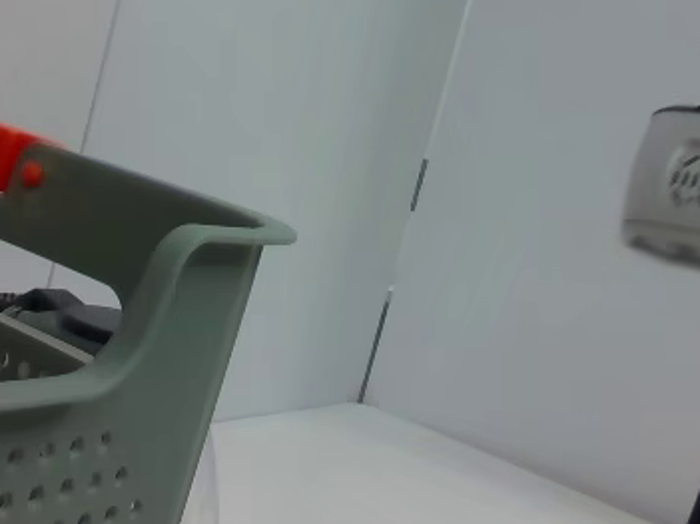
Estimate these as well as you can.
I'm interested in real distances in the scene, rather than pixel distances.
Straight-line distance, the spot at (x=699, y=323) to the spot at (x=603, y=271): 7.5 cm.
From the viewpoint of this photo, the spot at (x=699, y=323) is 89.1 cm away.
Between the spot at (x=136, y=94) and the spot at (x=312, y=331), the distance is 29.4 cm.
The depth of the spot at (x=312, y=331) is 90.0 cm.
Of the spot at (x=136, y=94) and the spot at (x=228, y=437), the more distant from the viewpoint is the spot at (x=228, y=437).
Relative to the camera, the spot at (x=581, y=413) sits at a depth of 92.4 cm.
Looking at the spot at (x=603, y=271) and the spot at (x=40, y=301), the one further back is the spot at (x=603, y=271).
The actual distance between the spot at (x=581, y=413) and the spot at (x=228, y=437) is close to 27.7 cm.
